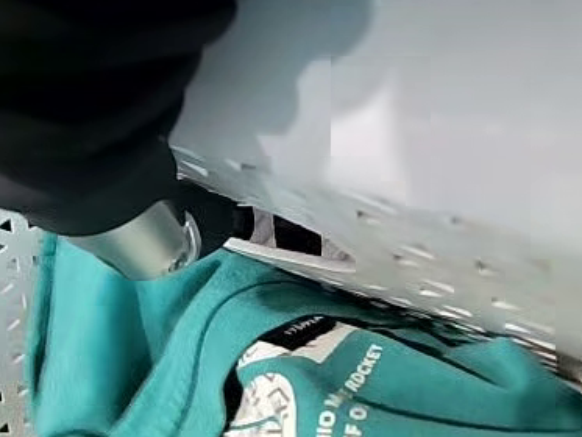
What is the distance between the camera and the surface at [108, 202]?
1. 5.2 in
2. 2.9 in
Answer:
2
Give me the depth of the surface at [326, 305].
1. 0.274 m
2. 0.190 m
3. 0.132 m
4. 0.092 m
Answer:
3
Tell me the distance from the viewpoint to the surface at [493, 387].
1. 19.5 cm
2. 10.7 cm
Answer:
2
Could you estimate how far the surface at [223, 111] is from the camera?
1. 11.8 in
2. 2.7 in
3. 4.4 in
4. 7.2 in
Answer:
2
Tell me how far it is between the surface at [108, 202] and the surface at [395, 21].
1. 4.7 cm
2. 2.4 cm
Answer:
1
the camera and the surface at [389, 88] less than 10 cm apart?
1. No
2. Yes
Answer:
2
